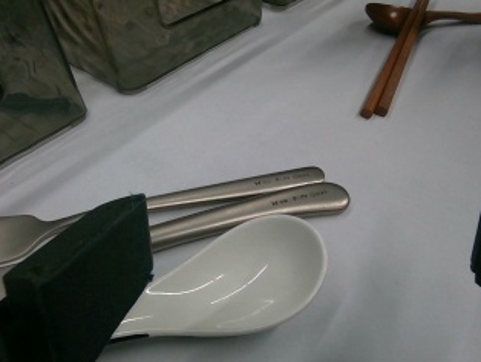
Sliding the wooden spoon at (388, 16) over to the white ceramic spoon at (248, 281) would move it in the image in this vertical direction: down.
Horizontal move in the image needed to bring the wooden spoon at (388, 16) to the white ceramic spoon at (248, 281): left.
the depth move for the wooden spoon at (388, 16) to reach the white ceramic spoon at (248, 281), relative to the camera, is closer
